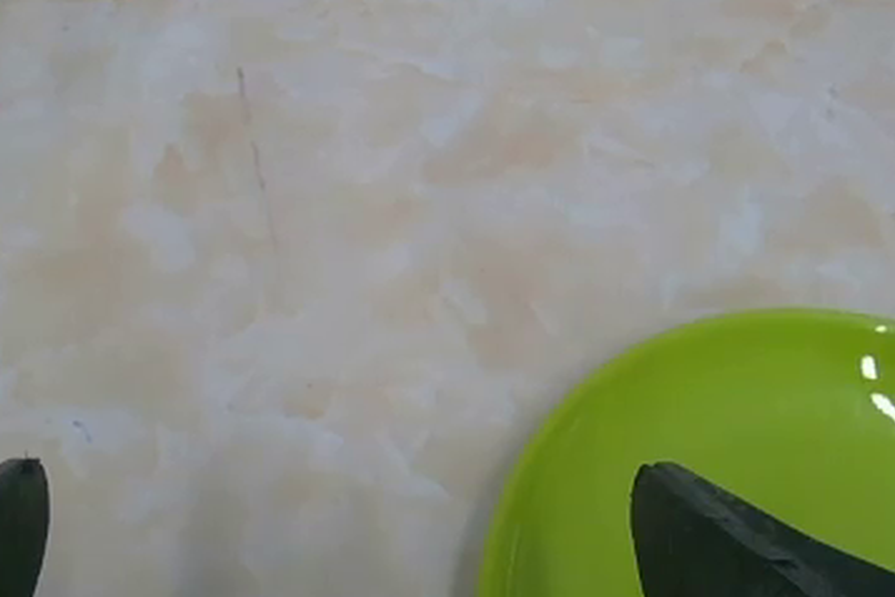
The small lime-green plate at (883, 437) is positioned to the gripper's right.
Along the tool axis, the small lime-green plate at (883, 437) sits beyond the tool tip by 4.3 centimetres.
